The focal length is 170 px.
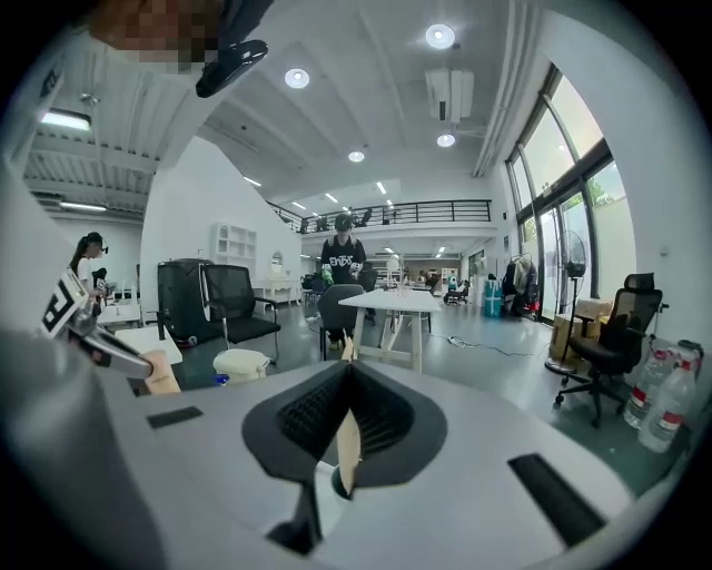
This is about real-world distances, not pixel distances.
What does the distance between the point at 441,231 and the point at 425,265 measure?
2.517 meters

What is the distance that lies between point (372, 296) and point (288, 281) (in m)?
3.890

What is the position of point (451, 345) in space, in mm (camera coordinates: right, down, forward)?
(1304, 876, 1998)

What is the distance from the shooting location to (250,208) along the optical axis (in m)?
3.495

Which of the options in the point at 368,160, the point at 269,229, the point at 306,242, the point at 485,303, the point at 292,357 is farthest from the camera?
the point at 306,242

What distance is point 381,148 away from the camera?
510.7 centimetres

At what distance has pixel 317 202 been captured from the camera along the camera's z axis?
780.0cm

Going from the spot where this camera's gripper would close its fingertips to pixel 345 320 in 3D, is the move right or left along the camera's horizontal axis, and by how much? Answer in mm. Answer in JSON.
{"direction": "left", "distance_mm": 69}

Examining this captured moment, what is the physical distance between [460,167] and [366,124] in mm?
3470

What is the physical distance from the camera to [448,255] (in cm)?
689.2

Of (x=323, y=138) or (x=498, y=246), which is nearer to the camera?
(x=498, y=246)

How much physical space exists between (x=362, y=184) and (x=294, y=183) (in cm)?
322.1

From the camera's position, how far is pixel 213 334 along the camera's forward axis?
1.814 meters

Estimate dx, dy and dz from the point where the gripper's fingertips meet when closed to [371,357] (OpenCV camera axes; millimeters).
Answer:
(190, 787, 1619)

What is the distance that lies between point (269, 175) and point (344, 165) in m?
3.499

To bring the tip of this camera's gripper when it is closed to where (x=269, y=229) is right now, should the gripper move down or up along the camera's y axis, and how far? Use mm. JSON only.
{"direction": "up", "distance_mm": 1394}

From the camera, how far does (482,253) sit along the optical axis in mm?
5584

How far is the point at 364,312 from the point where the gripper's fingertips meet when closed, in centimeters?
93.1

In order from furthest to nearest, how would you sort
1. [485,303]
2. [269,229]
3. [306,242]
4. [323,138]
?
1. [306,242]
2. [323,138]
3. [269,229]
4. [485,303]

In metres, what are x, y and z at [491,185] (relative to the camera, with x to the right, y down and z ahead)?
(4.467, -3.105, 4.146)

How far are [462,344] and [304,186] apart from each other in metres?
8.271

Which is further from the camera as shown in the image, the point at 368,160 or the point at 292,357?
the point at 368,160

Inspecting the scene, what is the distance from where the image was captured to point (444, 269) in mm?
6993

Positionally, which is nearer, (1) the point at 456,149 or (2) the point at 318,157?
(1) the point at 456,149

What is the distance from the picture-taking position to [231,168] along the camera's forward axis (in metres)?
2.854

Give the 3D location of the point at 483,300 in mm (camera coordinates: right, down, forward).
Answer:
(3940, 594, 4380)

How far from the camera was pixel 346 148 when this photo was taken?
5.237 m
